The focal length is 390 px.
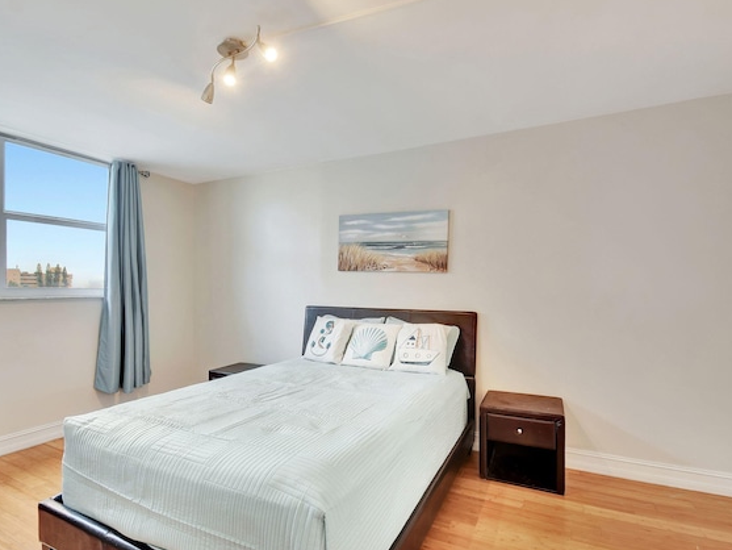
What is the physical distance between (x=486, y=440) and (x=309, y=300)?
2.01 metres

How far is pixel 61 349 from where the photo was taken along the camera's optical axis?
3.29 metres

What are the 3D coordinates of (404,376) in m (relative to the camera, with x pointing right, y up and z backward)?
(0.26, -0.70, -2.67)

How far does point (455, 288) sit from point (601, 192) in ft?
4.00

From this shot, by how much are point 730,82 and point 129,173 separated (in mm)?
4595

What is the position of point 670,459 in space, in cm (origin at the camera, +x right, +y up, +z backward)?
(195, -119, -253)

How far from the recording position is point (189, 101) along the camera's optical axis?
2.50 m

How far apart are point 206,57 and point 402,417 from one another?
2.07 metres

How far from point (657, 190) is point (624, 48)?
3.52ft

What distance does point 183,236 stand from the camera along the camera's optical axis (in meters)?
4.38

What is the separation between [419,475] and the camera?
1.85 metres

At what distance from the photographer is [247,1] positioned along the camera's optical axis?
1.60 m

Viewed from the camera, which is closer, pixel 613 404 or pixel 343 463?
pixel 343 463

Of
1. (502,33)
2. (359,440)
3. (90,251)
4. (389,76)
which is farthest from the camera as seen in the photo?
(90,251)

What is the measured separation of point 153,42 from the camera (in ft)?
6.14

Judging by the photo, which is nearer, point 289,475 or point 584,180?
point 289,475

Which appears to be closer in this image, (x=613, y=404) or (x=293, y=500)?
(x=293, y=500)

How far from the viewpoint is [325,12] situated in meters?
1.67

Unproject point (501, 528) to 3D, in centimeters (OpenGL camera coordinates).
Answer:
(71, -133, -206)

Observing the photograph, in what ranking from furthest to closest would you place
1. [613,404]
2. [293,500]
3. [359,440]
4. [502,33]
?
[613,404] → [502,33] → [359,440] → [293,500]

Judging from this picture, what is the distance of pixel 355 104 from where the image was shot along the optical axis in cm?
254

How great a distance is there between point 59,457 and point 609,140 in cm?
461

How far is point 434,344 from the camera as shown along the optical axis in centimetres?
290
